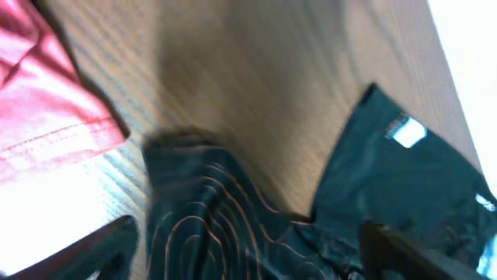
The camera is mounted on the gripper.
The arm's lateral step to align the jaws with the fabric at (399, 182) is 0.187 meters to the right.
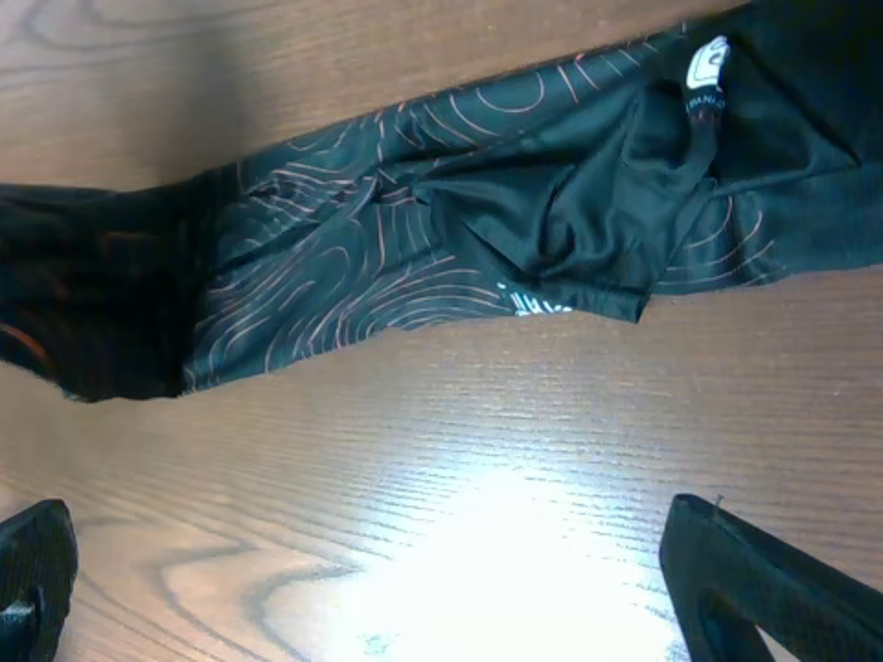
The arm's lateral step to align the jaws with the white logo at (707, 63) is 0.149 meters to the right.
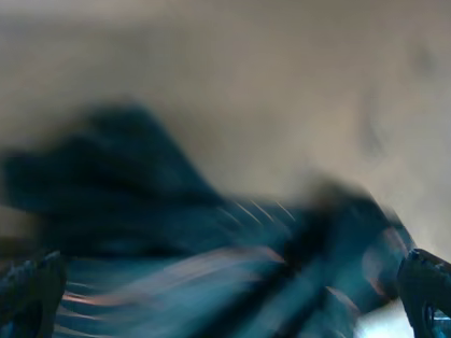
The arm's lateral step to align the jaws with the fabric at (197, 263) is 0.025 meters to the left.
